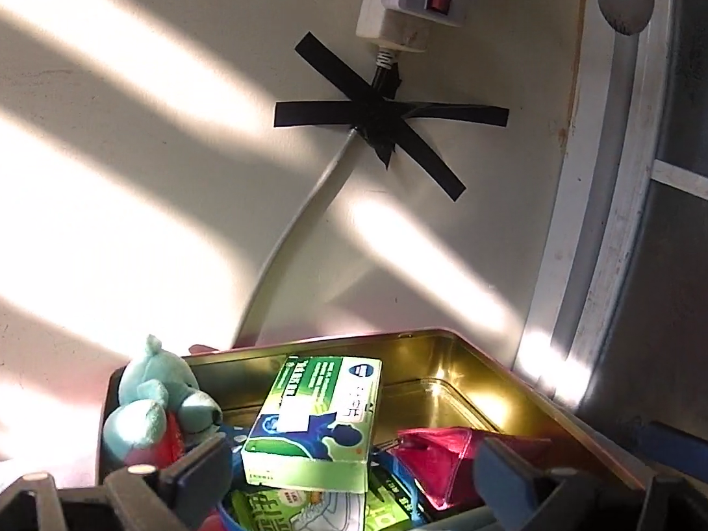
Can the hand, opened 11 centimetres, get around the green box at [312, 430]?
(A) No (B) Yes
B
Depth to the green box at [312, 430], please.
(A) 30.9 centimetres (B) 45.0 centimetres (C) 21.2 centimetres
A
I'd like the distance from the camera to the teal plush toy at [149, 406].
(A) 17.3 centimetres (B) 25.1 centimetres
B
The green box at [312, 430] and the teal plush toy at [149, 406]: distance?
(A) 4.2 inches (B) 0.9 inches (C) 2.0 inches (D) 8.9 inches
A
